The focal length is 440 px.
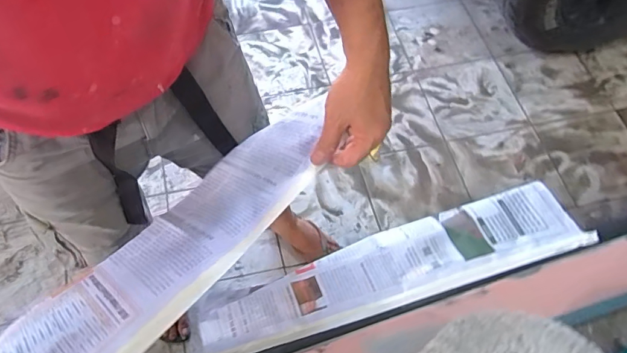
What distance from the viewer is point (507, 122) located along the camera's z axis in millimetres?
1588

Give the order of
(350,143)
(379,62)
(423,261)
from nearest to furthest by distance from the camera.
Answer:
1. (379,62)
2. (350,143)
3. (423,261)

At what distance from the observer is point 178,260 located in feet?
1.550

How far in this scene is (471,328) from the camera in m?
0.389

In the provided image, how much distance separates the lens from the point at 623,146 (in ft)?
5.314

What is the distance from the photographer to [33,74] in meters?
0.288

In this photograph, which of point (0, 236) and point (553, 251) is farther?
point (0, 236)

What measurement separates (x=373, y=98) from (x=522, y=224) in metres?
0.348

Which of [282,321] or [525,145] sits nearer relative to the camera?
[282,321]

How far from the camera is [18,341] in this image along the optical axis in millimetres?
424

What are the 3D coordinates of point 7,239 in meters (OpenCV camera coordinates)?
(-0.920, 0.188, 1.239)

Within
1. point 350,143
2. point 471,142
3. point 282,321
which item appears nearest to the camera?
point 350,143

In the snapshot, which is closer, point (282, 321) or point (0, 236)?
point (282, 321)

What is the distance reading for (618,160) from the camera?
159.2cm

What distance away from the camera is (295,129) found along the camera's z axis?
1.872 ft

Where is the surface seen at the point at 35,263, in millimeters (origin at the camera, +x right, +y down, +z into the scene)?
(-813, 255, 1209)

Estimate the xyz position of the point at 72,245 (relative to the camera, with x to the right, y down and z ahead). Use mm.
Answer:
(-373, 107, 646)

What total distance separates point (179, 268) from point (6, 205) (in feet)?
3.777

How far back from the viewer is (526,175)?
1504 mm

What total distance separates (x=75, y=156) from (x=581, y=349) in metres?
0.579

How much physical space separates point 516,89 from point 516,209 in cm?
111.7

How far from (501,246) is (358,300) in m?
0.221

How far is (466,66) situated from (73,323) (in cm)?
158.6
